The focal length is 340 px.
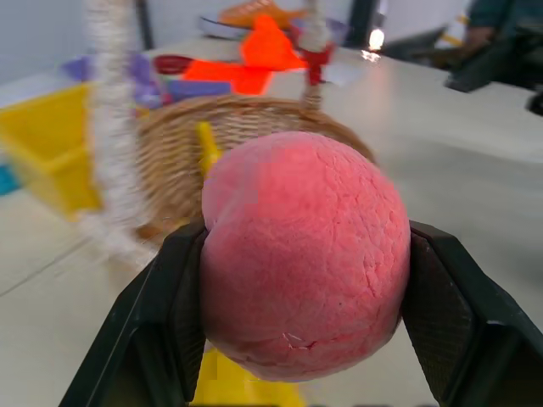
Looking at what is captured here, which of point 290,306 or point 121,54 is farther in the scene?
point 121,54

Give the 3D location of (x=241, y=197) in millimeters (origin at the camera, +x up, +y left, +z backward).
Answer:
(2, 7, -76)

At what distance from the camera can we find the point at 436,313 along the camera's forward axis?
0.07 m

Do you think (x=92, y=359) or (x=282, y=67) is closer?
(x=92, y=359)

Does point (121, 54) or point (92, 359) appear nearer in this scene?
point (92, 359)

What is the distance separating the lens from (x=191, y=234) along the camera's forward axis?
0.271 ft

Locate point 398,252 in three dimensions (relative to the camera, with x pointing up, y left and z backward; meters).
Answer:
(-0.011, -0.029, -0.077)

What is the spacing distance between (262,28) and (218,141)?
46.5cm

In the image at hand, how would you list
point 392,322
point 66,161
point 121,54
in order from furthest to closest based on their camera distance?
point 66,161, point 121,54, point 392,322

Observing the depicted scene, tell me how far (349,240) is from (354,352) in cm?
2.7

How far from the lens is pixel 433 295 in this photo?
0.07m

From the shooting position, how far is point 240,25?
786 mm

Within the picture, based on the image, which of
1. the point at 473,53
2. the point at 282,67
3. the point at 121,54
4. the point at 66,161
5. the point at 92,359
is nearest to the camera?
the point at 92,359

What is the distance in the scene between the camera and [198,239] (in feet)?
0.27

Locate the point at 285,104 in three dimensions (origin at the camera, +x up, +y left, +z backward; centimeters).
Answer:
(9.1, -1.3, -30.6)

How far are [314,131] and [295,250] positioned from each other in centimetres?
24.8

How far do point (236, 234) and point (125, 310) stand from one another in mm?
26

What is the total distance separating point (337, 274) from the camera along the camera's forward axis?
7.0 cm

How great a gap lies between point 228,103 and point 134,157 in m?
0.17

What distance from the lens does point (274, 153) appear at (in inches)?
3.15

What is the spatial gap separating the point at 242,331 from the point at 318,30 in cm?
24.3

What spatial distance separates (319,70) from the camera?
0.896 feet

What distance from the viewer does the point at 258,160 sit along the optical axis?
0.08 meters
